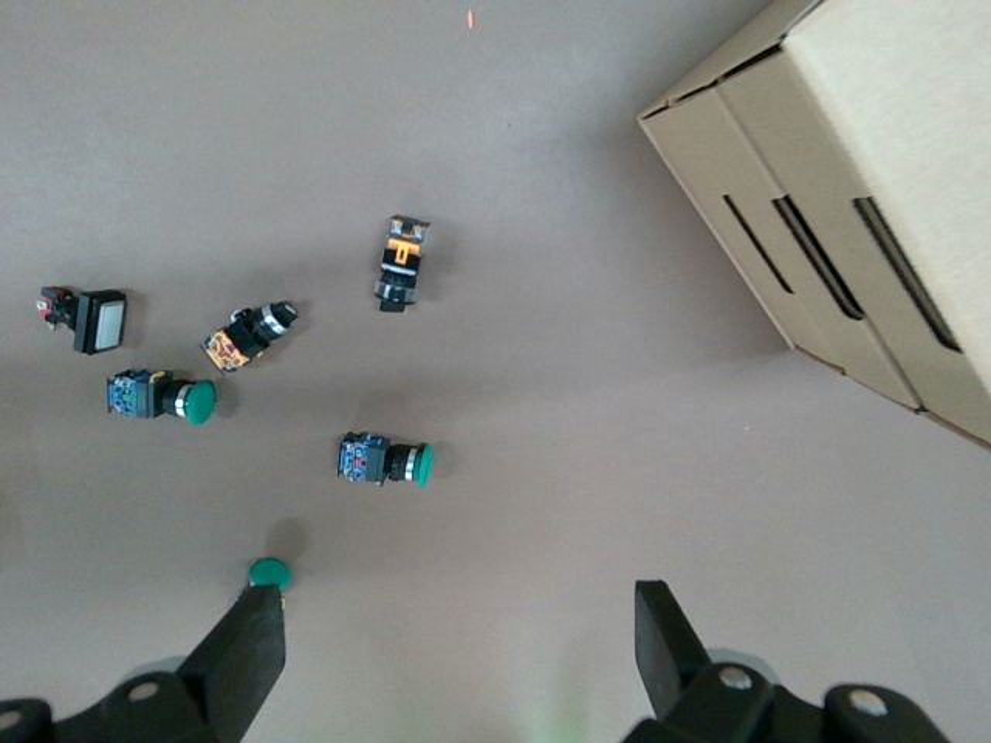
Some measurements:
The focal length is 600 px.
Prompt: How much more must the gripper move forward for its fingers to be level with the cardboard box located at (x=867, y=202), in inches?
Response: 4.2 in forward.

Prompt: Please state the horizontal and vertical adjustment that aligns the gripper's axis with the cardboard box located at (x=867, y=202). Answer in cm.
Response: Move the gripper 17.1 cm right and 12.2 cm up.

